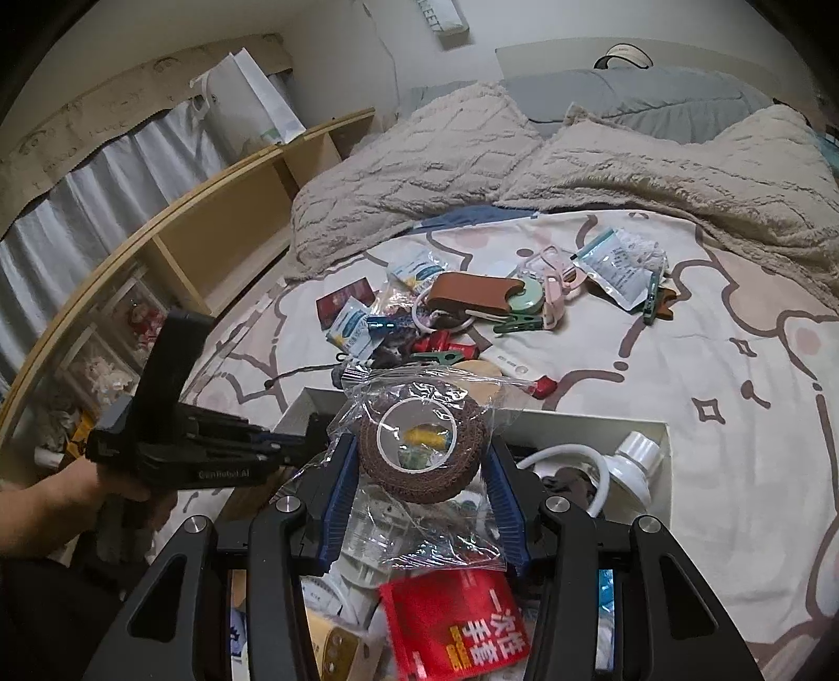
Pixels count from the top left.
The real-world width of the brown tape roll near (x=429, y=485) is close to 4.3cm.
